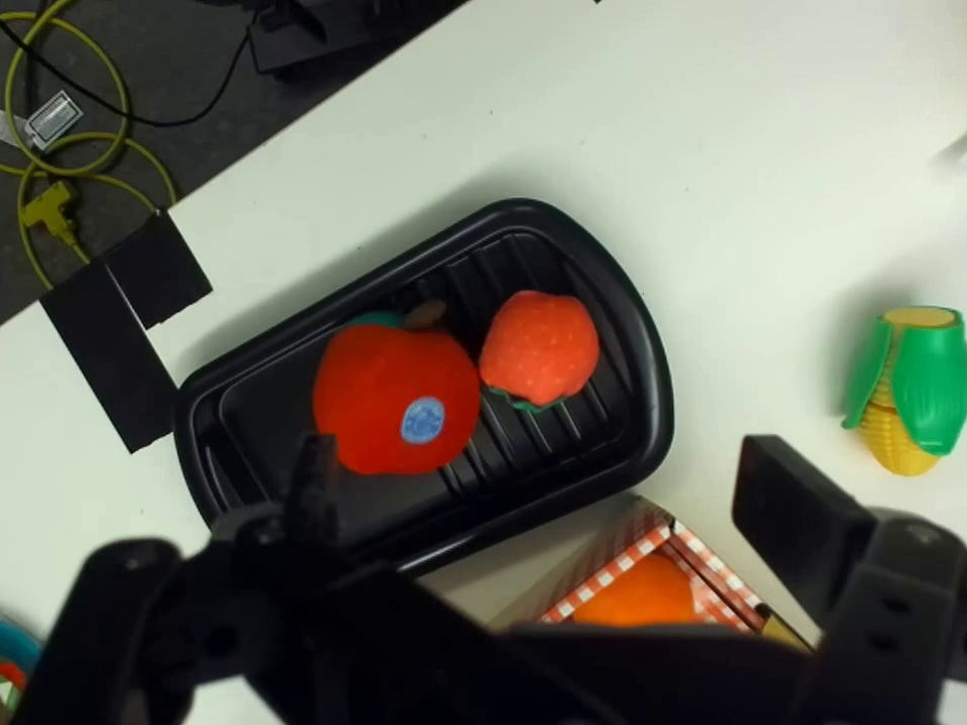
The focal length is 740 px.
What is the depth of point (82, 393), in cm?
44.1
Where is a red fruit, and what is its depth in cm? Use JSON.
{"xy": [537, 364], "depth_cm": 33.3}
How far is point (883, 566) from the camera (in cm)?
9.9
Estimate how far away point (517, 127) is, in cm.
36.1
